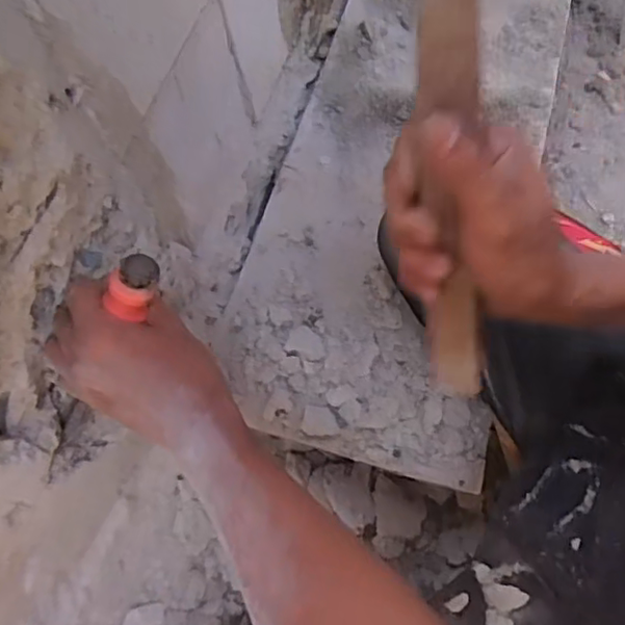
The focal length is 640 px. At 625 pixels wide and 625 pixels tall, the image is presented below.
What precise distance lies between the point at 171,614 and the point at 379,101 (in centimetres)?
60.8

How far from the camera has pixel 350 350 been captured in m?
0.663

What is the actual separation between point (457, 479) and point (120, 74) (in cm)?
46.6

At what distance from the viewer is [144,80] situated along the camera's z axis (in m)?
0.510

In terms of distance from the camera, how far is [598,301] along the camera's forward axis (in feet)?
1.067

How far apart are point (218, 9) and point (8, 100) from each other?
29.6 centimetres

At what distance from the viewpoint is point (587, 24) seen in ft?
3.124

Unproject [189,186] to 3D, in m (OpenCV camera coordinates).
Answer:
(-0.122, -0.127, 0.635)

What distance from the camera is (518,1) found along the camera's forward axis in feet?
2.688

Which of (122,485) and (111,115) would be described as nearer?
(111,115)

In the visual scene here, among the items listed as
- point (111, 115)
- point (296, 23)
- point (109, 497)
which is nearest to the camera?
point (111, 115)

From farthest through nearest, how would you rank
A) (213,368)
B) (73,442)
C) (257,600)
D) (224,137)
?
(224,137) → (73,442) → (213,368) → (257,600)

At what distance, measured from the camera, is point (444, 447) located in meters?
0.628

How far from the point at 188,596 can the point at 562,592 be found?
358 millimetres

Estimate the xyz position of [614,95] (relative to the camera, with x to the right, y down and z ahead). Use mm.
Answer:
(449, -323, 896)

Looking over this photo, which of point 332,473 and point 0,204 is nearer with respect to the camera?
point 0,204

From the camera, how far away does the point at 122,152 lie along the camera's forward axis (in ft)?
1.645

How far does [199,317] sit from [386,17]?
1.566 ft

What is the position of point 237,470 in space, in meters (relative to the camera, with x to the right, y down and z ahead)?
(-0.042, 0.090, 0.378)

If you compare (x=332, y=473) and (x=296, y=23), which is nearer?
(x=332, y=473)

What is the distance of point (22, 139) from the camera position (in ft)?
1.281

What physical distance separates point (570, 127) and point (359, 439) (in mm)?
584

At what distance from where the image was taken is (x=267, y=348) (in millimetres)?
663
